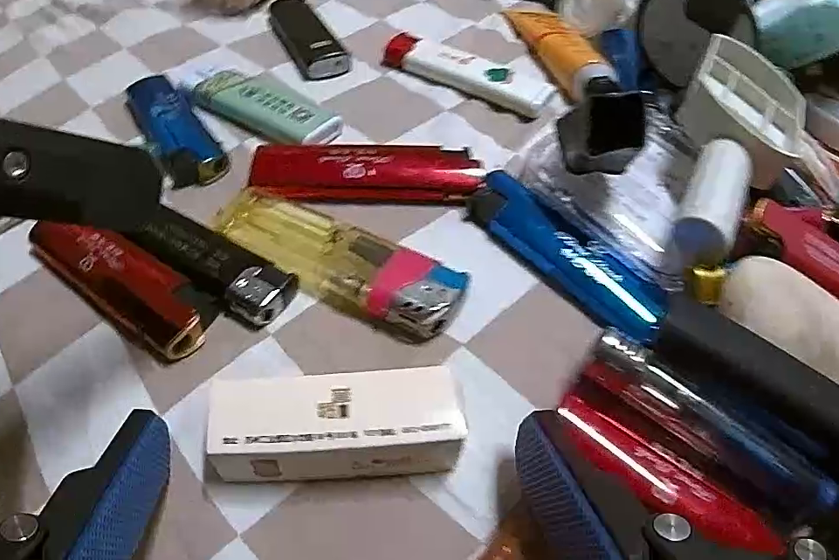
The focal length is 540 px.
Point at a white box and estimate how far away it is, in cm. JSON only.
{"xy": [336, 422], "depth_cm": 10.9}
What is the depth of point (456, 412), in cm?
10.9
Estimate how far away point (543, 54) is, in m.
0.23
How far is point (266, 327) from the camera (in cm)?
15.0
